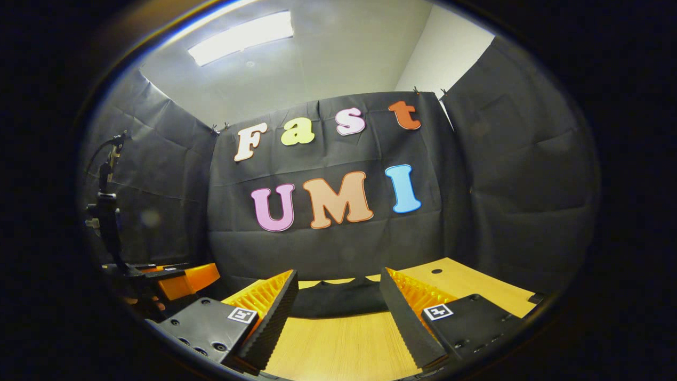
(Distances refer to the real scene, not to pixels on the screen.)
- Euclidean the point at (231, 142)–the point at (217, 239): 83.7 cm
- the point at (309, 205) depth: 95.6 cm
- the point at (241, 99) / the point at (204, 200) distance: 104.3 cm
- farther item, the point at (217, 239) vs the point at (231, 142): the point at (231, 142)
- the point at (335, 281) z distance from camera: 82.8 cm
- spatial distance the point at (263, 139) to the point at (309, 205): 63.4 cm
